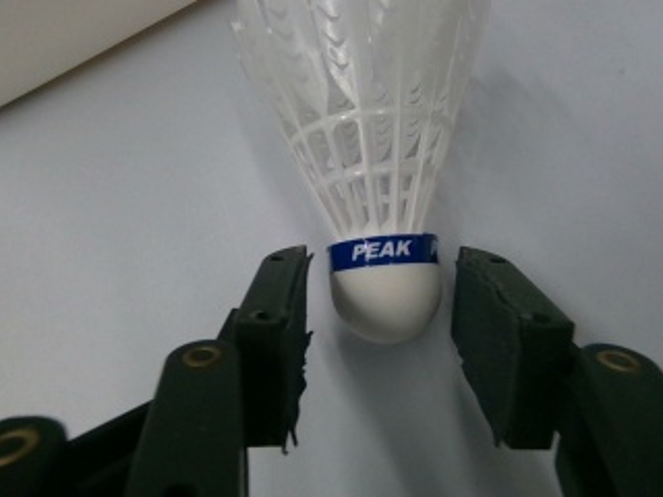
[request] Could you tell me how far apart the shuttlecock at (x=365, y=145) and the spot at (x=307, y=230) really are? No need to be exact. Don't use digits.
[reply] Five centimetres.
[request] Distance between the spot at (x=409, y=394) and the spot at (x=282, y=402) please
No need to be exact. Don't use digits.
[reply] Four centimetres.
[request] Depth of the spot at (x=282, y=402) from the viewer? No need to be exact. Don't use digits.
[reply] Seven centimetres.
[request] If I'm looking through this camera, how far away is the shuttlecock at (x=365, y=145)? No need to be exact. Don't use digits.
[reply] Eight centimetres.
